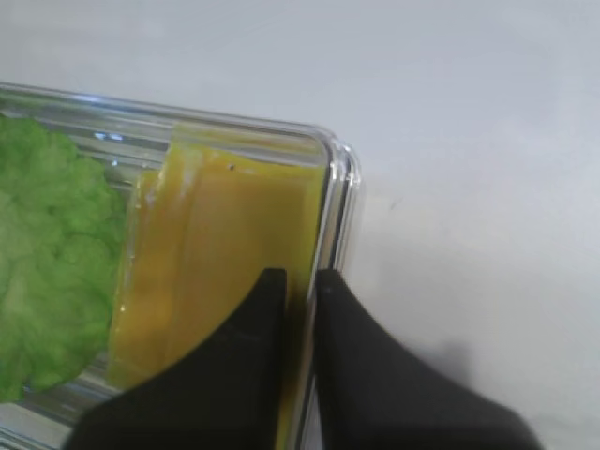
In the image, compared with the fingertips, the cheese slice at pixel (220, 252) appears higher.
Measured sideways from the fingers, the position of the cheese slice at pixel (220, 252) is 28 mm to the left.
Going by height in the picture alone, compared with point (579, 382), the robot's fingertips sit higher.
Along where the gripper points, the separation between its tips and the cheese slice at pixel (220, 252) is 44 mm.
